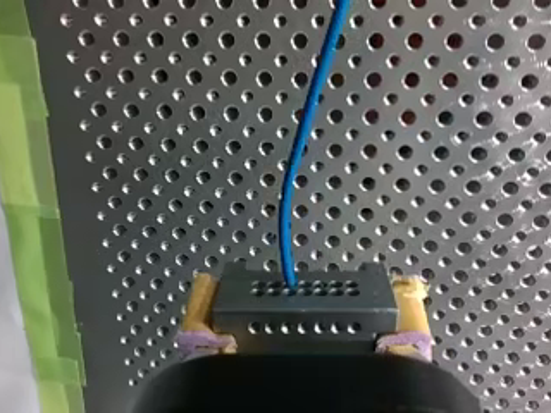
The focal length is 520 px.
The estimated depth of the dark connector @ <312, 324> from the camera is 11 cm.
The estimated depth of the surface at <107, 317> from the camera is 39 cm.
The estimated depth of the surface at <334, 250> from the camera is 34 cm.
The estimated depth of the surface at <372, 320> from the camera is 10 cm.
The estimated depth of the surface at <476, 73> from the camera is 28 cm.
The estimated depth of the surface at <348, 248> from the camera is 34 cm.
